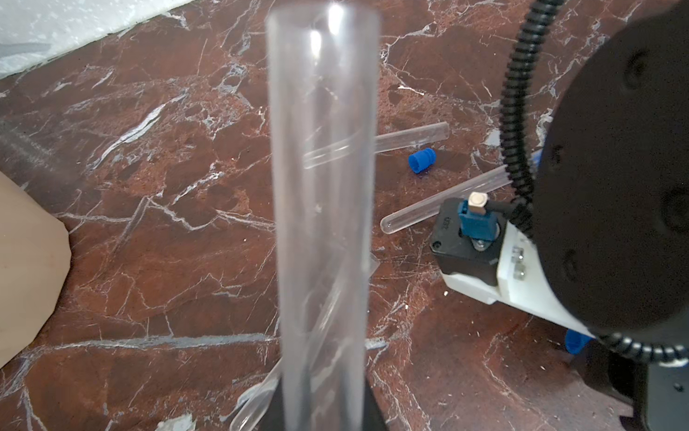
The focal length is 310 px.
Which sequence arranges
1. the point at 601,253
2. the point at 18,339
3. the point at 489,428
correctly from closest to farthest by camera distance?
the point at 601,253
the point at 489,428
the point at 18,339

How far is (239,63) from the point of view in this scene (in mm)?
358

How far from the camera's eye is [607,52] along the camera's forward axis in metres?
0.071

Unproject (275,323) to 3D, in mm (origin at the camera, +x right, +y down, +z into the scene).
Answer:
(-54, 77, 242)

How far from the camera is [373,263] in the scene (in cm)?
25.4

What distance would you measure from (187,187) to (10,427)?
213mm

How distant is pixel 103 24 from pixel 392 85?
16.81 inches

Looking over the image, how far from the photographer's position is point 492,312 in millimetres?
235

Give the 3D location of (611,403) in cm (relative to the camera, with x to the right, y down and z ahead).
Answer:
(16.4, 10.8, 21.0)

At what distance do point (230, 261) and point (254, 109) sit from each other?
0.157 meters

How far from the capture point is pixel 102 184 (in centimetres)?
30.5

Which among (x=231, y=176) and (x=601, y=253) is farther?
(x=231, y=176)

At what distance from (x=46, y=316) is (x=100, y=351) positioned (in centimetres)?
5.9

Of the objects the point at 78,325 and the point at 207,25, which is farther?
the point at 207,25

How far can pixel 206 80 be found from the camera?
0.352 meters

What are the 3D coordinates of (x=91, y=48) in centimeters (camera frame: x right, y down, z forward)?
(-34.8, -21.5, 39.8)

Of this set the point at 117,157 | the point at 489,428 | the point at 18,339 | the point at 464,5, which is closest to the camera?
the point at 489,428

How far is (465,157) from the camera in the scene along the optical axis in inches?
11.23

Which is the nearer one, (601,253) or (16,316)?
(601,253)

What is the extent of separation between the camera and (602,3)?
1.130 feet

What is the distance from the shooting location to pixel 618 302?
65mm

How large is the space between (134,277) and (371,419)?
0.900ft

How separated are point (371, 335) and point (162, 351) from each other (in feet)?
0.533
